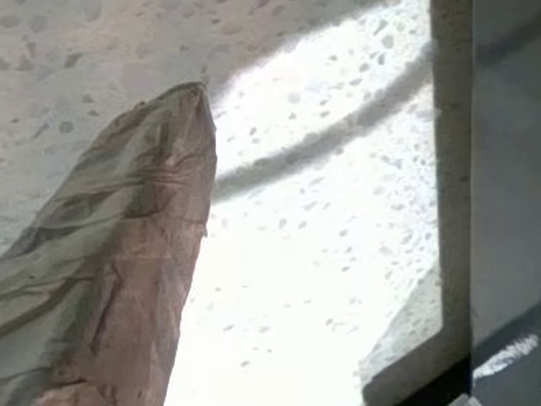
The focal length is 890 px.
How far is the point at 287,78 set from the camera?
0.613ft

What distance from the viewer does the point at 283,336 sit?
9.81 inches

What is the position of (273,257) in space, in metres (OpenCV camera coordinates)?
(0.001, 0.013, 0.224)

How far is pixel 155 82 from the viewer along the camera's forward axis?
0.17m

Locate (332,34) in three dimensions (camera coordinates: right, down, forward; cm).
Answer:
(1.3, -3.5, 18.6)

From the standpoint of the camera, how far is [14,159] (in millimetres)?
168

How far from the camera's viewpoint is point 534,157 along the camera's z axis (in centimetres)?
17.0

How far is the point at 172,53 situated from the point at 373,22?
4.5cm

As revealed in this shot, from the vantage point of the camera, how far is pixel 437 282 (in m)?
0.27

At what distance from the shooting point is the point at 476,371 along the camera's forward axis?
0.848ft

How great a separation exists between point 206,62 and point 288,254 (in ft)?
0.22

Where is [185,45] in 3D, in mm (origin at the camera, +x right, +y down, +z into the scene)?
(-15, -29, 169)

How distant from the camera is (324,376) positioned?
0.27 metres

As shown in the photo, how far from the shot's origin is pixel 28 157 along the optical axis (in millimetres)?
169
